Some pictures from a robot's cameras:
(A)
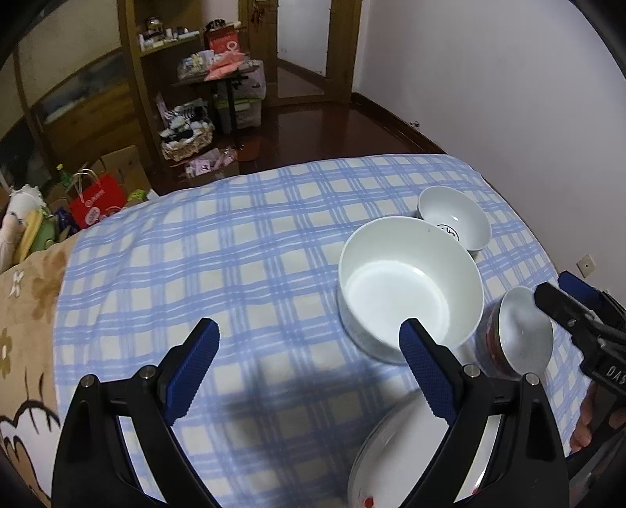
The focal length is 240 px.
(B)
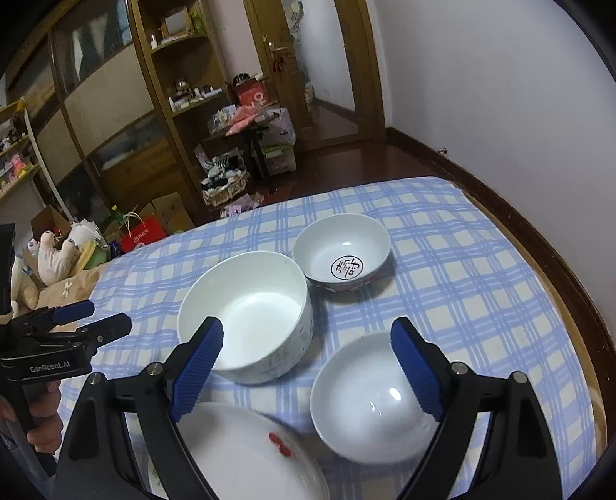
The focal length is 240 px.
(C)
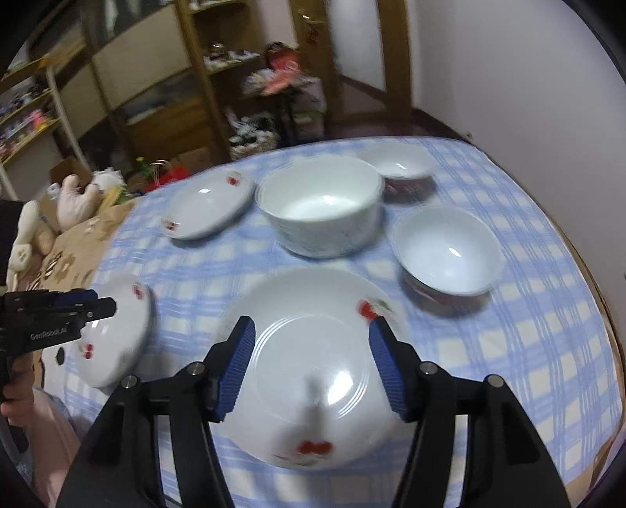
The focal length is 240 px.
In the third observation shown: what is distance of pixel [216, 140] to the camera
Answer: 128.9 centimetres from the camera.
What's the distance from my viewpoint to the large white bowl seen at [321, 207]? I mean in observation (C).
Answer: Approximately 34.2 centimetres.
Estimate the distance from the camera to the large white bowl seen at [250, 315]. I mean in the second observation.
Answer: About 28.7 centimetres.
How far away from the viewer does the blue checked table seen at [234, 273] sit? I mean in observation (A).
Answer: That's 26.8 centimetres.
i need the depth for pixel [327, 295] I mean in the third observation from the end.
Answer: It's 25.6 centimetres away.
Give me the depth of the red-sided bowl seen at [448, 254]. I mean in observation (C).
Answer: About 23.9 centimetres.
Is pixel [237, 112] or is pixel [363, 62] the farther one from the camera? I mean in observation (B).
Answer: Probably pixel [363, 62].
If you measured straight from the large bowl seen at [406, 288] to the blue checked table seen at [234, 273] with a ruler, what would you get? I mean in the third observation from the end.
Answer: I'd say 20.0 centimetres.
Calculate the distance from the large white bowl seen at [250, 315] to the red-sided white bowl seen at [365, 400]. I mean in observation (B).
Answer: The distance is about 17.2 centimetres.
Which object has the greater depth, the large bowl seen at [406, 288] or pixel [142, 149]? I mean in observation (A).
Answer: Pixel [142, 149] is the more distant one.
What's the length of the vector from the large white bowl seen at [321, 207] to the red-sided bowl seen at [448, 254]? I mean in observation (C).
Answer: Best guess: 18.6 centimetres.
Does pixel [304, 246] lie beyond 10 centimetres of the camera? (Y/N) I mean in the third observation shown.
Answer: Y
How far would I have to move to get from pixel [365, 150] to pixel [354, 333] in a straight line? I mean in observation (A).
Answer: About 138.6 centimetres, straight-line.
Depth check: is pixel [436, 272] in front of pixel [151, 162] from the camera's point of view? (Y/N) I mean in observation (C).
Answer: Y
